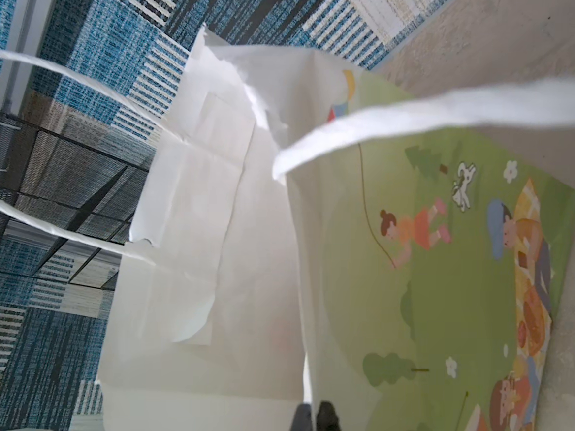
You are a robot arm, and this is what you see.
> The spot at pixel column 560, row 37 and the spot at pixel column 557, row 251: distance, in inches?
8 in
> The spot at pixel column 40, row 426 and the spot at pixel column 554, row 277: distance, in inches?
38 in
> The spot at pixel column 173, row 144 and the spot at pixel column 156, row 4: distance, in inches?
14 in
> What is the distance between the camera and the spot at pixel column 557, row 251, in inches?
9 in
